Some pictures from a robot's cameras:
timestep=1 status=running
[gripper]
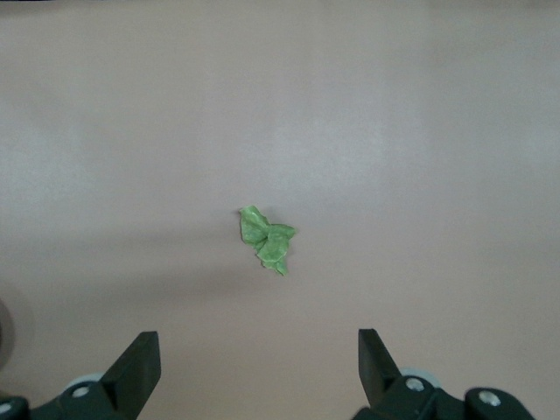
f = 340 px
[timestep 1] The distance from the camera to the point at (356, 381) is 63.7 cm.
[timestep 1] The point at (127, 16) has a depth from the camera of 58.5 cm.
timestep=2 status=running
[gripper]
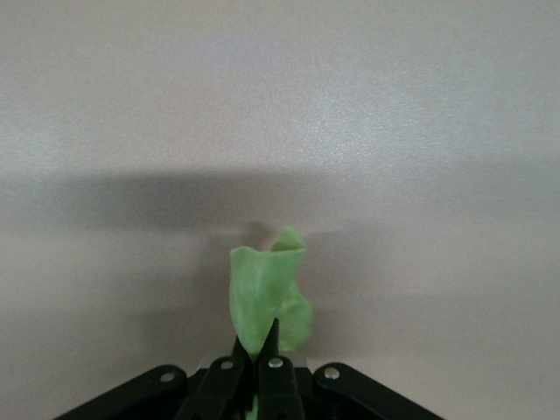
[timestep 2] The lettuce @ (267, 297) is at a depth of 14.4 cm.
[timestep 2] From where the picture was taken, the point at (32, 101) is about 16.6 cm away.
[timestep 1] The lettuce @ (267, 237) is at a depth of 60.8 cm.
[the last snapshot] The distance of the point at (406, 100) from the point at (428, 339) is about 12.6 cm.
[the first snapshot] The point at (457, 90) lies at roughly 61.1 cm from the camera.
